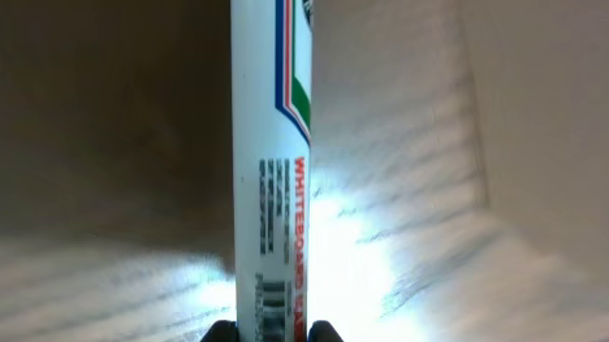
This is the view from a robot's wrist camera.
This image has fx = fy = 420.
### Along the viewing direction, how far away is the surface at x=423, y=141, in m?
0.119 m

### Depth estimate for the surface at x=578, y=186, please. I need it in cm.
14.0 cm

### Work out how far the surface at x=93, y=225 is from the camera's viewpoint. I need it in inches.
4.0 in

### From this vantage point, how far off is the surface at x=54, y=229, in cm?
9.9 cm

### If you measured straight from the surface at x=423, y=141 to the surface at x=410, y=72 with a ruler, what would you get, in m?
0.019 m

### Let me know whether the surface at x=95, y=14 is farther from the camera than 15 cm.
nope

